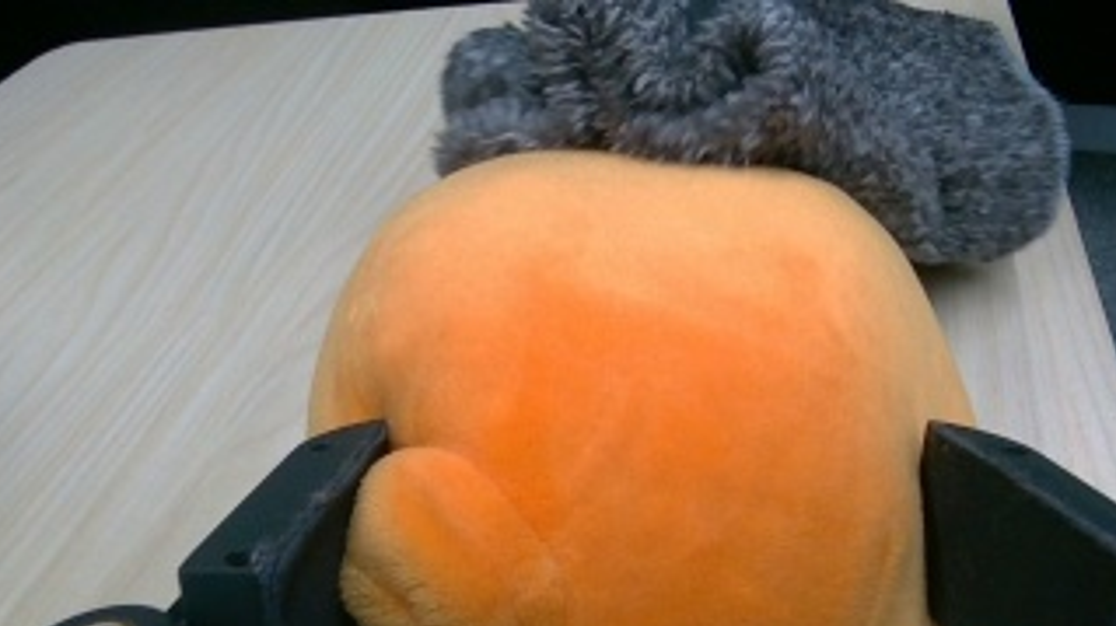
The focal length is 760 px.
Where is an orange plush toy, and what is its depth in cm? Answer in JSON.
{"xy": [634, 337], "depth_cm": 8.3}
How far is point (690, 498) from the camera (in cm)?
7.7
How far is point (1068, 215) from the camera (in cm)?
24.8
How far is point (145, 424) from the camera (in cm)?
25.1
